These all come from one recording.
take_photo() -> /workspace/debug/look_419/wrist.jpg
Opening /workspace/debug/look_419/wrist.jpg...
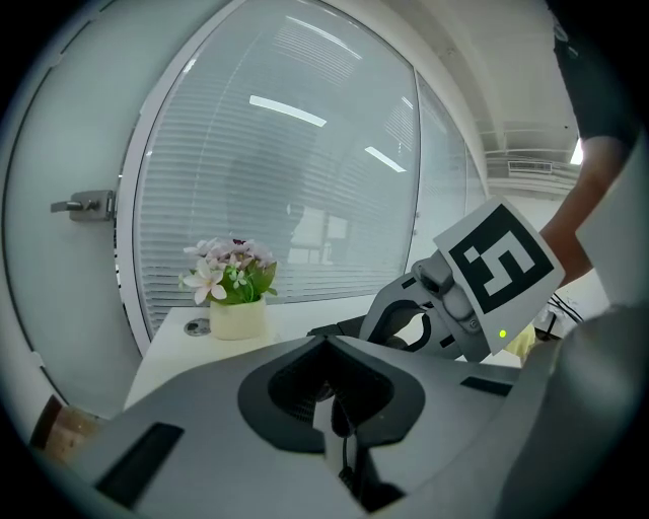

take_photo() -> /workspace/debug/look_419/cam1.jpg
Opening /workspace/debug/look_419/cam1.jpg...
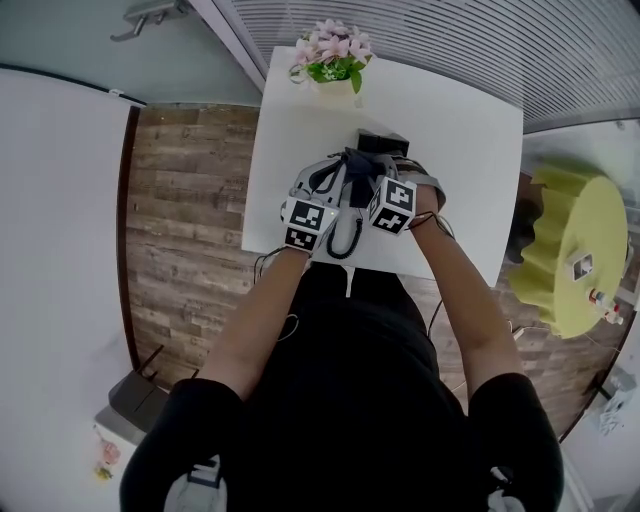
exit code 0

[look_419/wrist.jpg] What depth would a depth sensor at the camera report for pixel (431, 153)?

73.2 cm

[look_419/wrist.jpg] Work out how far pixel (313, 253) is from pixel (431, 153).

98.7 cm

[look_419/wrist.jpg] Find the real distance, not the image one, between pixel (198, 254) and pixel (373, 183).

61.3 cm

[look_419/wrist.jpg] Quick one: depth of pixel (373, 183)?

56.2 cm

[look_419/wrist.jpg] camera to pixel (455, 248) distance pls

9.8 cm

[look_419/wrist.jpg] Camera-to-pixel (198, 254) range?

21.5 cm

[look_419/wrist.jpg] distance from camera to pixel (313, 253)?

50.6 cm

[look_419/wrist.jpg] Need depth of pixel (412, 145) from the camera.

63.2 cm

